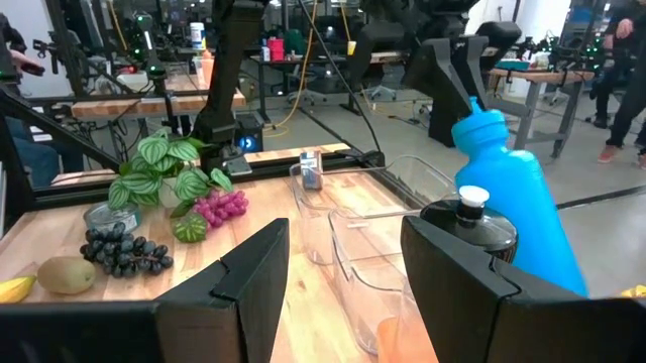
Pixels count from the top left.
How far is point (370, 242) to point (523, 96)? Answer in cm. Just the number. 345.7
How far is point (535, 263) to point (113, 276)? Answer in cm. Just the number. 52.0
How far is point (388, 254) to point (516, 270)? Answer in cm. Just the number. 47.6
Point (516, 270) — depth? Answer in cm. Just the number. 6.9
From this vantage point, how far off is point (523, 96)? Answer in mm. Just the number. 3260
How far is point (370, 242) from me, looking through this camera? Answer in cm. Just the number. 55.8
